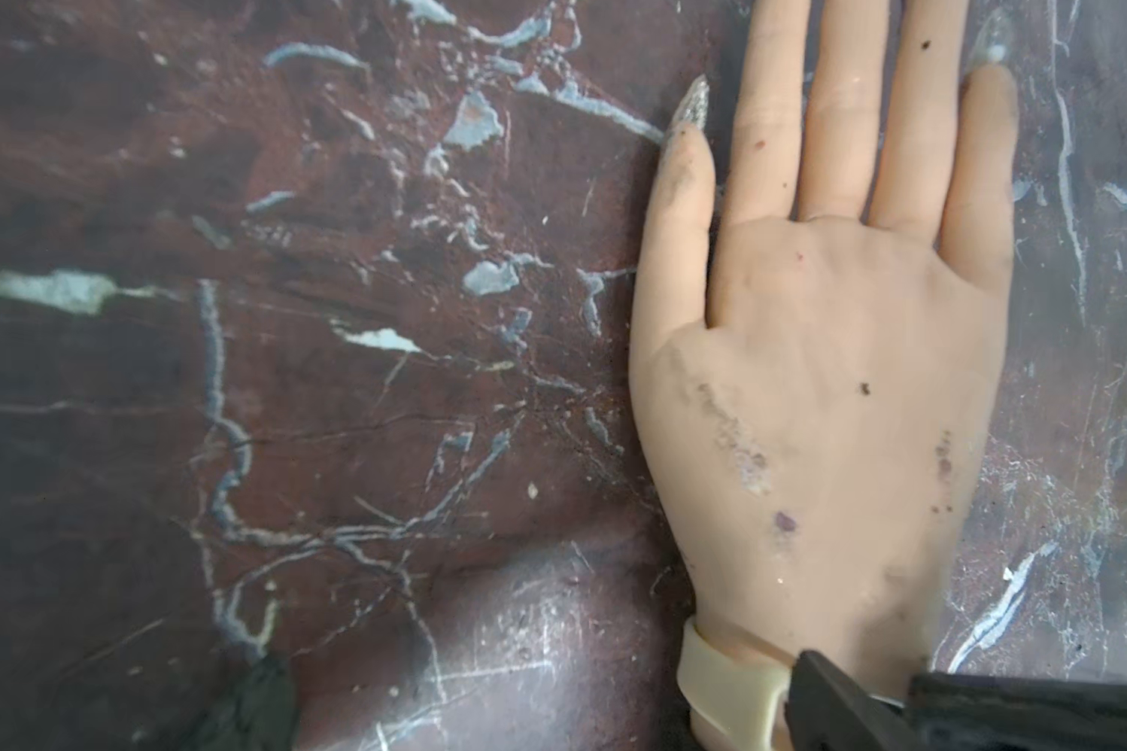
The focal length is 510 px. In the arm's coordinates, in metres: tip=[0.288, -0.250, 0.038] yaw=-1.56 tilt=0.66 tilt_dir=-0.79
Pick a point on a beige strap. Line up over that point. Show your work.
Beige strap: pixel (733, 691)
Spot straight below the gripper: (485, 618)
Gap right in the picture: about 0.049 m
Gap up in the picture: about -0.016 m
Picture right, in the arm's axes = (cos(yaw), sin(yaw)) = (cos(-1.56), sin(-1.56)) = (0.011, -1.000)
Picture up, in the arm's axes = (-sin(yaw), cos(yaw)) = (1.000, 0.011)
Move = gap right * picture right + gap up * picture up = 0.049 * (0.011, -1.000) + (-0.016) * (1.000, 0.011) = (-0.015, -0.049) m
New position = tip + move = (0.288, -0.250) + (-0.015, -0.049) = (0.273, -0.299) m
Length of the move = sqrt((-0.015)^2 + (-0.049)^2) = 0.051 m
Lined up to begin with (within 0.02 m)? 0.051 >= 0.02, so no
